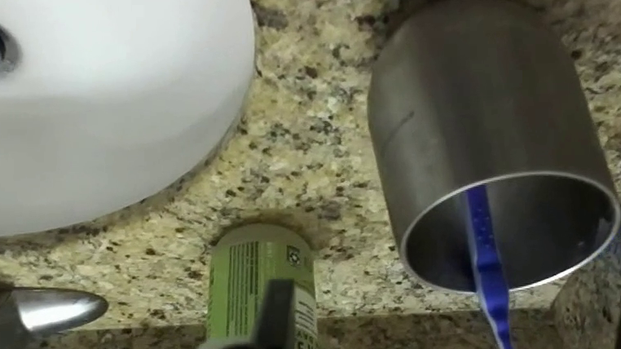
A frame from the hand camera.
[request] From this photo, how wide is the tapered grey-metal cup at (475, 94) (cm)? A rough figure will do.
[reply] 9
[request] how long is the thing, the tapered grey-metal cup at (475, 94)
Measure in cm. A rough figure will do.
[reply] 13
[request] Say which is nearer to the lens: the green round-bodied bottle at (239, 282) or the slim blue-and-white toothbrush at (491, 266).
[reply] slim blue-and-white toothbrush
